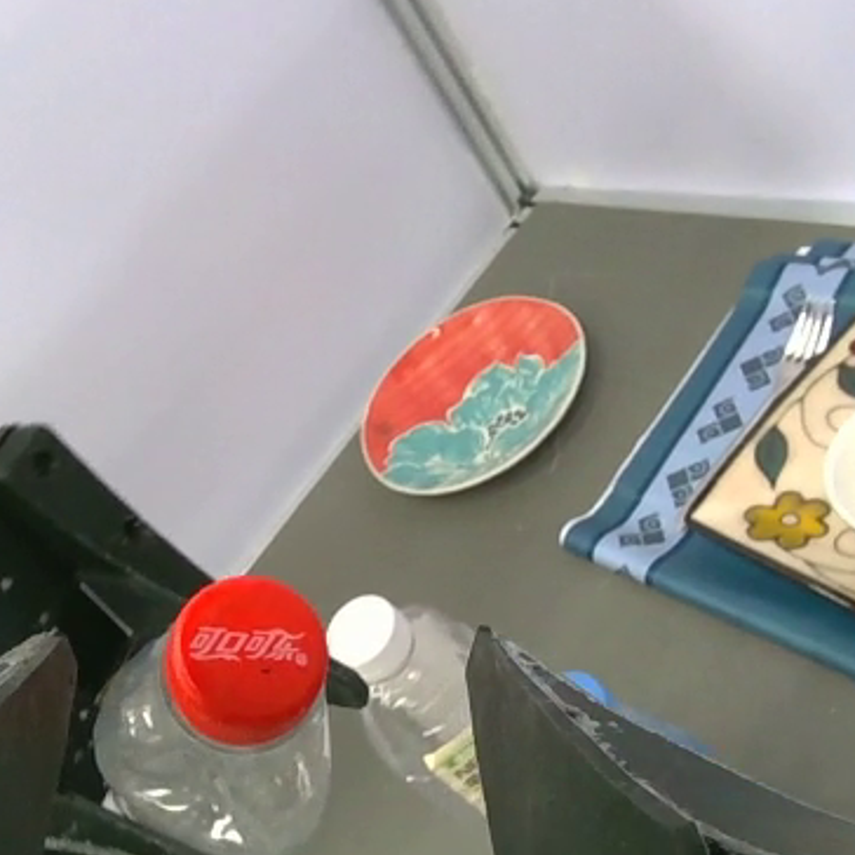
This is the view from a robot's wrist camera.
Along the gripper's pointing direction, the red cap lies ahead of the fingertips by 8 mm.
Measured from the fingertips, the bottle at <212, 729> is 31 mm away.
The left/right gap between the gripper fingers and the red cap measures 4 mm to the left.
